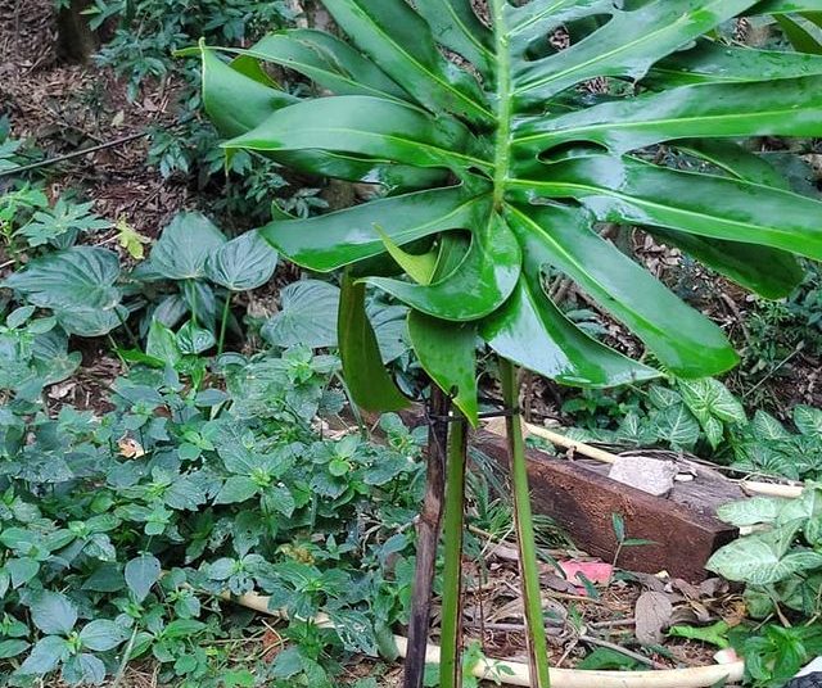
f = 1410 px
**the depth at the wooden log at (635, 506)? In metres, please.**
Somewhere near 2.70m.

**Estimate the real-world distance between the green stem at (525, 535) and the gray rock at (645, 474). In metres, please.**
Just about 1.20m.

**Estimate the distance from the camera to the green stem at (525, 535). In metres, please.**
Roughly 1.76m from the viewpoint.

**What is the depth value of the gray rock at (645, 474)? In metres, please.**
Estimated at 2.91m.

**Does the surface at (468, 34) appear deeper in the image than the surface at (25, 542)?**
Nope

